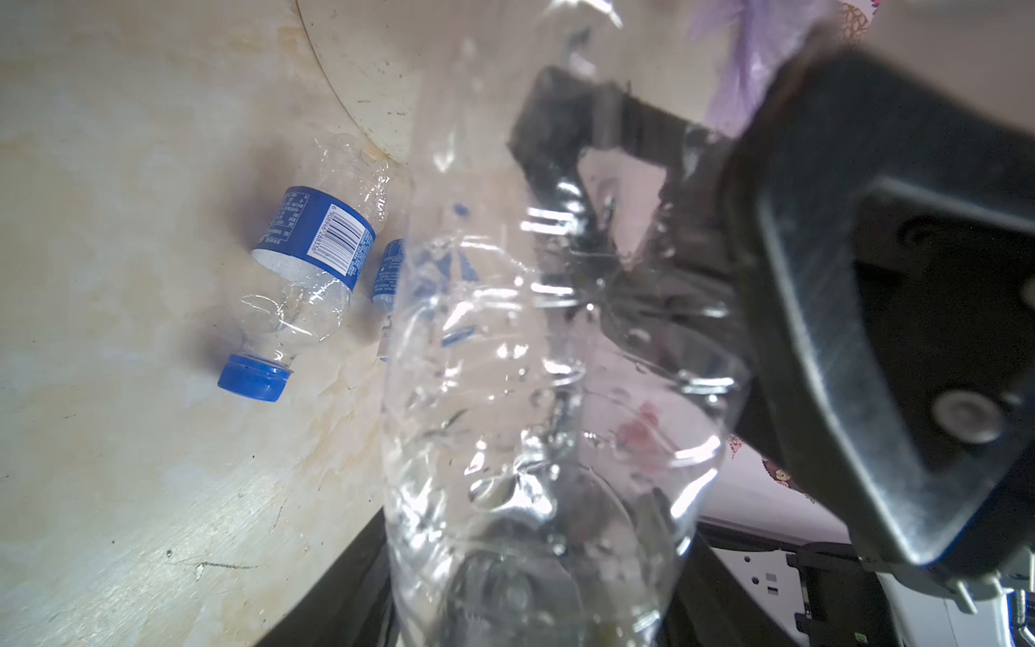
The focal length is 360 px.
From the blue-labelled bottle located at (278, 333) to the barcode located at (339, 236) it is 8 cm.
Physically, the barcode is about 3 cm in length.
